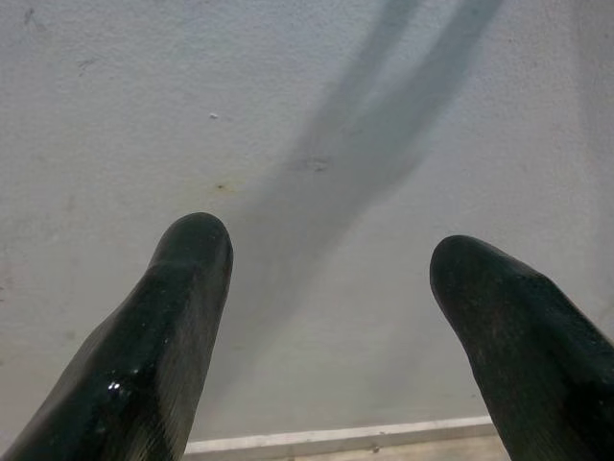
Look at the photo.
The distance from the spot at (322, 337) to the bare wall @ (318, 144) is 29 cm.
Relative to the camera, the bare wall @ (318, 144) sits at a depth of 30 cm.
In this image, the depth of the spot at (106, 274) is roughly 36 cm.
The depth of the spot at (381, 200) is 36 cm.
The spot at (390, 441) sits 78 cm from the camera.
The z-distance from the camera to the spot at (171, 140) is 28 cm.
